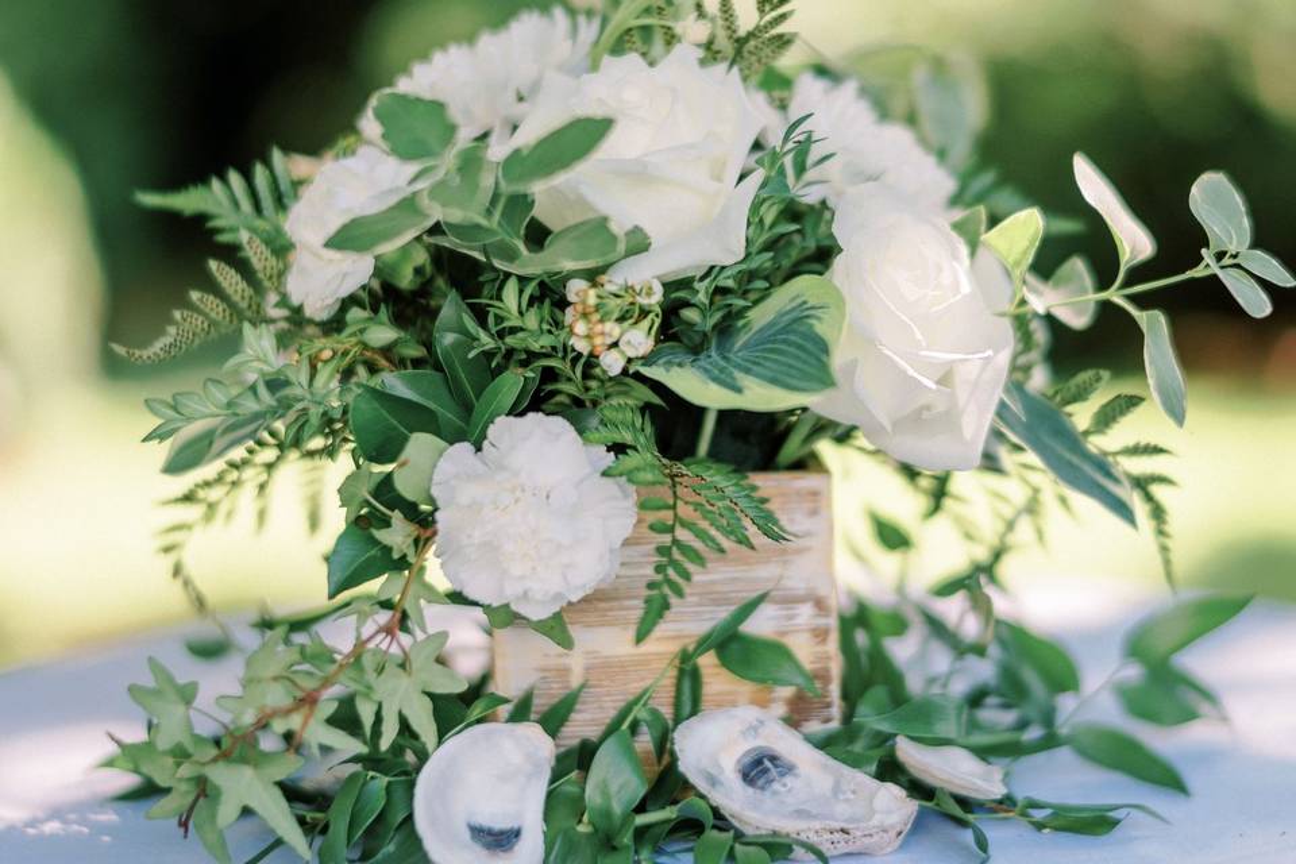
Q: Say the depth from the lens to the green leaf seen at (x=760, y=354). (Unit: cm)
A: Estimated at 67.5 cm.
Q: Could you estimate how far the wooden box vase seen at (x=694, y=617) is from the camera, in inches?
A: About 29.3 in from the camera.
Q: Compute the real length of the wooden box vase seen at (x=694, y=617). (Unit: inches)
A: 5.2 in.
